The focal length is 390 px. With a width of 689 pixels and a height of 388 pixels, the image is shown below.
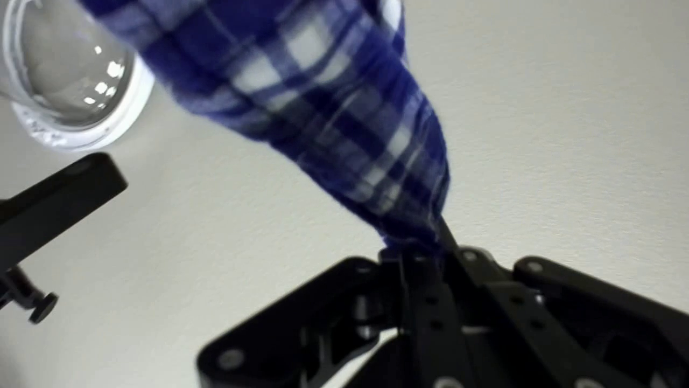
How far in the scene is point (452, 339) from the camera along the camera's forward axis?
0.272 feet

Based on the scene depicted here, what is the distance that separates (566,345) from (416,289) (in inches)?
1.37

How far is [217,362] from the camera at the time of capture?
8.3 cm

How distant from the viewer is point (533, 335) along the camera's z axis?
0.084 m

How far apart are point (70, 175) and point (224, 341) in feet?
0.999

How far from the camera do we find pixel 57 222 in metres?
0.311

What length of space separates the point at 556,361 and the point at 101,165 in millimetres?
363

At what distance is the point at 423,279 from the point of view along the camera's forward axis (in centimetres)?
10.9

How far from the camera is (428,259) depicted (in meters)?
0.127

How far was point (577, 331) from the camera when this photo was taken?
4.34 inches

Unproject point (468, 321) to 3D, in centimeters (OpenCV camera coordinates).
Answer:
(3.4, 3.5, 11.1)

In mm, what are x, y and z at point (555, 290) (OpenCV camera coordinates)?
(58, 27, 111)

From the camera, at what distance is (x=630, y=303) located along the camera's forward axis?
0.102m

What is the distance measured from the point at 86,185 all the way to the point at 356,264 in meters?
0.301

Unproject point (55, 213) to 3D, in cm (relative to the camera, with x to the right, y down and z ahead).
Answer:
(-22.8, 1.4, 30.7)

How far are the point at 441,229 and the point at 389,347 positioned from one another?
6.5 centimetres

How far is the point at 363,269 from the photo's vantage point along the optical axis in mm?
118
